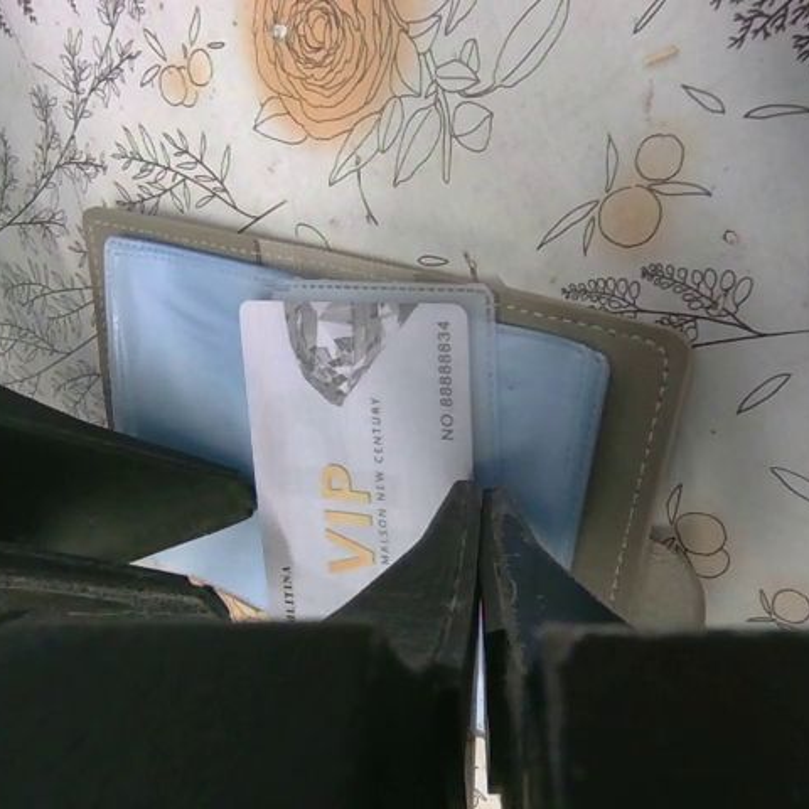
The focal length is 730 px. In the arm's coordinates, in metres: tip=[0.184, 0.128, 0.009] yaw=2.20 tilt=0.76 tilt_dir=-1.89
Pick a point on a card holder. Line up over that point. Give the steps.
Card holder: pixel (636, 353)
Where the gripper would land: (505, 487)
Gap right in the image ≈ 0.027 m
Gap up in the image ≈ 0.032 m
Image right, in the arm's axes = (cos(yaw), sin(yaw)) = (cos(2.20), sin(2.20)) = (-0.589, 0.808)
Image up, in the arm's axes = (-sin(yaw), cos(yaw)) = (-0.808, -0.589)
Move = gap right × image right + gap up × image up = 0.027 × (-0.589, 0.808) + 0.032 × (-0.808, -0.589) = (-0.042, 0.003) m
New position = tip + move = (0.184, 0.128) + (-0.042, 0.003) = (0.142, 0.131) m
Distance to move = √((-0.042)² + 0.003²) = 0.042 m
Lined up before moving (within 0.02 m)? 0.042 ≥ 0.02, so no
